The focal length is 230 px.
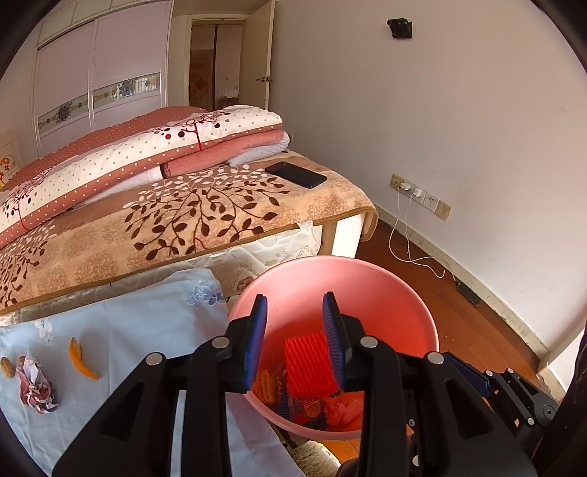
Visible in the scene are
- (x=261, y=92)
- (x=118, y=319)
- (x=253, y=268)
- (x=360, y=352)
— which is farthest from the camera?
(x=261, y=92)

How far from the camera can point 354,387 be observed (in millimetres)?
65

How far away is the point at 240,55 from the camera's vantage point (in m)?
2.391

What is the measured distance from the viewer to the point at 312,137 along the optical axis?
1.817m

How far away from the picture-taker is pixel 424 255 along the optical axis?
1.115 m

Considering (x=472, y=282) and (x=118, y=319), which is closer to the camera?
(x=118, y=319)

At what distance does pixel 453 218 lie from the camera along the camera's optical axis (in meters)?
0.964

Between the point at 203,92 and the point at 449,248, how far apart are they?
350.6cm

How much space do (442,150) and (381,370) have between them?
123.1cm

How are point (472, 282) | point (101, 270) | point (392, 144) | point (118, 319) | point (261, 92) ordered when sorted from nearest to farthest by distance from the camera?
point (118, 319)
point (101, 270)
point (472, 282)
point (392, 144)
point (261, 92)

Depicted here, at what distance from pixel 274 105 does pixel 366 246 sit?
1943 millimetres

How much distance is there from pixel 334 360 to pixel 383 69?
152.3 cm

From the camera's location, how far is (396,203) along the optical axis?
1279 mm

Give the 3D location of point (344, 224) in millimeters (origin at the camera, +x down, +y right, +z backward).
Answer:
(-43, 122, -537)

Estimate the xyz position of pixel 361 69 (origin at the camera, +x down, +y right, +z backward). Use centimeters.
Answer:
(-114.2, 44.4, -113.0)

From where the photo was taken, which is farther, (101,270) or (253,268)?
(253,268)

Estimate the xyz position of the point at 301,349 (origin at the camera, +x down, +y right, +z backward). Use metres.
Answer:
(0.133, 0.009, -0.257)

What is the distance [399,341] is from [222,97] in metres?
3.655

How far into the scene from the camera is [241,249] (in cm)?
44.6

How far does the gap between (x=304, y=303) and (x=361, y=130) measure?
4.571ft

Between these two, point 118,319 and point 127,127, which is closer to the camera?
point 118,319

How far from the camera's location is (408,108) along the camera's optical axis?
984mm

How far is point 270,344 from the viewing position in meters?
0.319
